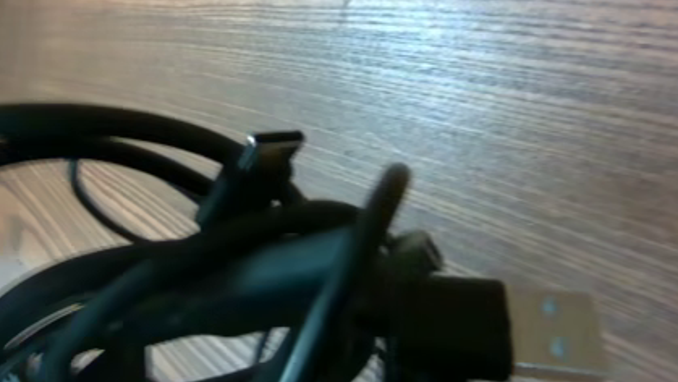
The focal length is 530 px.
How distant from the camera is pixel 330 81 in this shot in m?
0.24

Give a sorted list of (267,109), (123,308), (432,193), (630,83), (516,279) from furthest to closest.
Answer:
(267,109), (432,193), (516,279), (630,83), (123,308)

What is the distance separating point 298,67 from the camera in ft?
0.83

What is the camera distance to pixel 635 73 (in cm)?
16.2

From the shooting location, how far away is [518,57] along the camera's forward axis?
0.602 ft

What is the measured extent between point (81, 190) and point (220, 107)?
0.573ft

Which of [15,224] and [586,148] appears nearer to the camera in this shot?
[586,148]

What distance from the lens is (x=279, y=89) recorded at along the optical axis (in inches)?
10.24

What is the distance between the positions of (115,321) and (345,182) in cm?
14.2

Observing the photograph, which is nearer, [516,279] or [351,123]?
[516,279]

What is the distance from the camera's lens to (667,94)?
0.16 metres

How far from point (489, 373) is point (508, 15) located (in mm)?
137

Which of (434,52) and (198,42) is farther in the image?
(198,42)

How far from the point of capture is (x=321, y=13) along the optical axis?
24.3 centimetres

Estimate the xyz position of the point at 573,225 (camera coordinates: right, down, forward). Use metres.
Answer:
(0.072, 0.010, 0.173)

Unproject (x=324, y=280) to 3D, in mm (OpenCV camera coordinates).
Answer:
(-3, 16, 97)

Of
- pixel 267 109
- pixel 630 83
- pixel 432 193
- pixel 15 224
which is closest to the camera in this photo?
pixel 630 83

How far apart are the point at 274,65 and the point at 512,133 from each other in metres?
0.13

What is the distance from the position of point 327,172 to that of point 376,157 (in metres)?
0.03

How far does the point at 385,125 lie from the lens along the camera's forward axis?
0.22 metres

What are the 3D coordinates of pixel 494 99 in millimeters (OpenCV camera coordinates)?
(53, -32, 189)

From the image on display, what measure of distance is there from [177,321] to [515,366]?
0.203ft

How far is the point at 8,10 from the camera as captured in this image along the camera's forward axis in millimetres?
572
